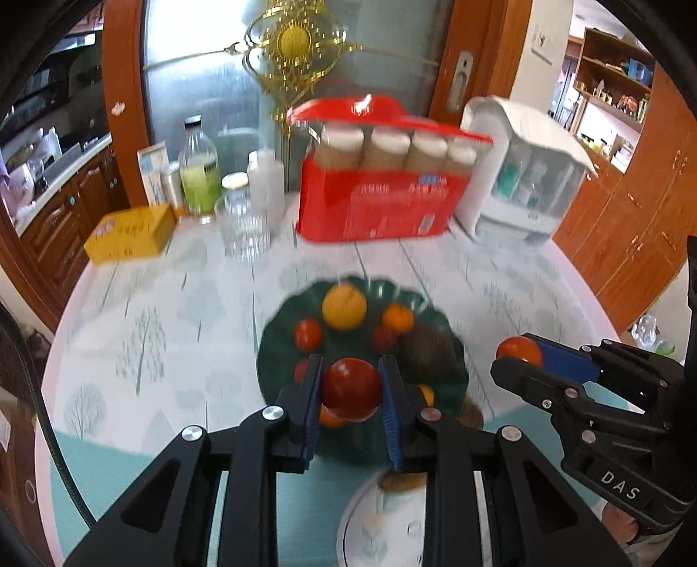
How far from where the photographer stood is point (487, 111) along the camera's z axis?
35.1cm

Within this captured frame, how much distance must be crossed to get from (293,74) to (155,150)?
30.7cm

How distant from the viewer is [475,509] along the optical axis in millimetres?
41

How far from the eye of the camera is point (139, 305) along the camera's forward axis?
0.311 meters

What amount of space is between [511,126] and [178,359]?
58.6 cm

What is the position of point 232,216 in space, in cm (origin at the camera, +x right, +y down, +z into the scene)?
(-15.8, -10.9, 33.4)

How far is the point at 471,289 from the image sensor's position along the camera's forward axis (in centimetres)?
41.4

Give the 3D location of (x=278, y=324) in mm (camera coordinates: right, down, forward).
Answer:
(-79, 33, 303)

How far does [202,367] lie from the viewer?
0.906ft

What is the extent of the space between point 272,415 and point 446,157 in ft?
1.352

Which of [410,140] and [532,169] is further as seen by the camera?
[532,169]

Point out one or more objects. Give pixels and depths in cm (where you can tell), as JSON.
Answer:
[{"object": "round tabletop", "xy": [174, 314], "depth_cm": 31.4}, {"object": "dark red tomato", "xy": [352, 389], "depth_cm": 10.2}, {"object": "white appliance", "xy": [522, 174], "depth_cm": 39.1}, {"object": "drinking glass", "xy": [244, 227]}, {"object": "yellow box", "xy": [130, 233], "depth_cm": 34.1}]

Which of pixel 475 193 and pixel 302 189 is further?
pixel 475 193

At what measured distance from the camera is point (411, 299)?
13.87 inches

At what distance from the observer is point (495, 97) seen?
30.9 cm

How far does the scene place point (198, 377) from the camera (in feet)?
0.876

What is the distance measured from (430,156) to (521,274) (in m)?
0.309
